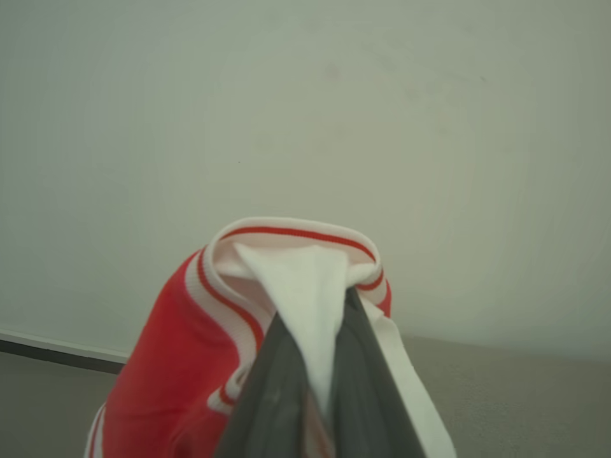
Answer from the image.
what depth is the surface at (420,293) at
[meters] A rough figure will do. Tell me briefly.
0.69 metres or so.
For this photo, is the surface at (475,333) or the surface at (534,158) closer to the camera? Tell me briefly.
I'd say the surface at (534,158).
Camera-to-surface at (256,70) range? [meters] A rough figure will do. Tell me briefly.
Estimated at 0.62 metres.
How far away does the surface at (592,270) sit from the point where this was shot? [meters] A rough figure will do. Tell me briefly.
It's about 0.62 metres away.
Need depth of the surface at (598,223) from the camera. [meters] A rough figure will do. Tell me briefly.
It's about 0.60 metres away.
